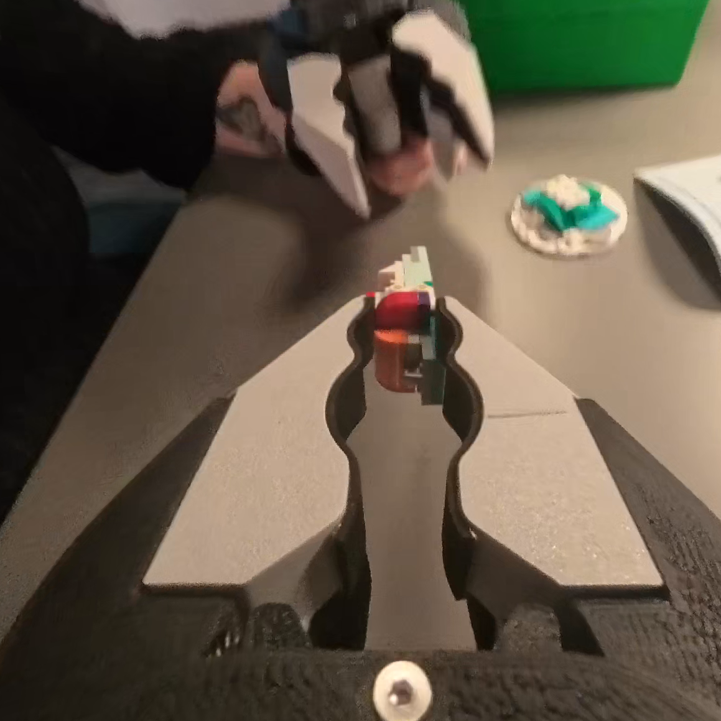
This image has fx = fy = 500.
- farther from lens, the table near [262, 267] or the small lego model near [407, 331]: The table
- straight-line distance the table near [262, 267] to the small lego model near [407, 331]: 19.7 centimeters
- camera depth of the surface at [311, 515]: 7.5 centimeters
- the surface at [674, 557] range from camera: 6.4 centimeters
- farther from camera (the surface at [349, 65] vs the surface at [296, 450]): The surface at [349, 65]
